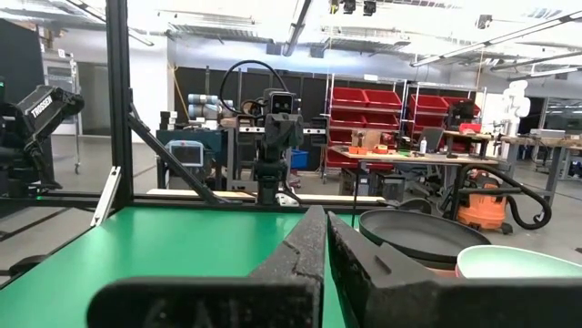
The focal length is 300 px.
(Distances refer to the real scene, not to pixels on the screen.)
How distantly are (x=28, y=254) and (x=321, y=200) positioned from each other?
2111 mm

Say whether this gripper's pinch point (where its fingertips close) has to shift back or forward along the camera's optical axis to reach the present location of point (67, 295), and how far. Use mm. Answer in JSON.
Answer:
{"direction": "forward", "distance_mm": 255}

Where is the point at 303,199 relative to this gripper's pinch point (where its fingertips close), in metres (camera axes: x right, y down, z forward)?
(0.020, 0.073, 0.691)

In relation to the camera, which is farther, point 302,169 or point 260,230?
point 302,169

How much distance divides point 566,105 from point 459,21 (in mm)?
2126

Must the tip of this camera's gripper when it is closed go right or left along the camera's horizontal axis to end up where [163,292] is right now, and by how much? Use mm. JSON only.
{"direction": "left", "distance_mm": 27}

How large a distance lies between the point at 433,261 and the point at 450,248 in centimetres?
8.4

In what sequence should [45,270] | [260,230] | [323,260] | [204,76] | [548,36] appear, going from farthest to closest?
[548,36] → [204,76] → [260,230] → [45,270] → [323,260]

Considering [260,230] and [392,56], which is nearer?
[260,230]

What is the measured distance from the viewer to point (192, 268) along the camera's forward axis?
1.472 ft

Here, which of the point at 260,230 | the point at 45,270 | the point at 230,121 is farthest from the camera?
the point at 230,121

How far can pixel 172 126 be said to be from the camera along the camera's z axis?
255.2 cm

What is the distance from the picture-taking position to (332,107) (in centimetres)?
379.0

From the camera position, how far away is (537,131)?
119.80 inches

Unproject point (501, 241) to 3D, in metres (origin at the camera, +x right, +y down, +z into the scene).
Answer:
(1.843, 0.673, 2.574)

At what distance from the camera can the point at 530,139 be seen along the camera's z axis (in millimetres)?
2927

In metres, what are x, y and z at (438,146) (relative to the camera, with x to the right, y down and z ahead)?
(1.773, -0.230, 3.553)

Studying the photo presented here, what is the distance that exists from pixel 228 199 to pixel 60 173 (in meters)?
3.68

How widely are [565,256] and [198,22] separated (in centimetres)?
495.1

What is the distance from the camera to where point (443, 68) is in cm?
491.4

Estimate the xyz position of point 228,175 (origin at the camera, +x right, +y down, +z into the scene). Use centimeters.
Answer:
(-58.6, 9.3, 273.4)

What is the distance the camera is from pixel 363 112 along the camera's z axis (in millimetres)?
3877

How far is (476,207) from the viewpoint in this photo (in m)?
2.76

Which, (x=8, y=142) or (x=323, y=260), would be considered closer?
(x=323, y=260)

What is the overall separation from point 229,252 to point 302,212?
0.885ft

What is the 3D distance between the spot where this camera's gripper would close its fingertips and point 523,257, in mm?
374

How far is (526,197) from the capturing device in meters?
3.27
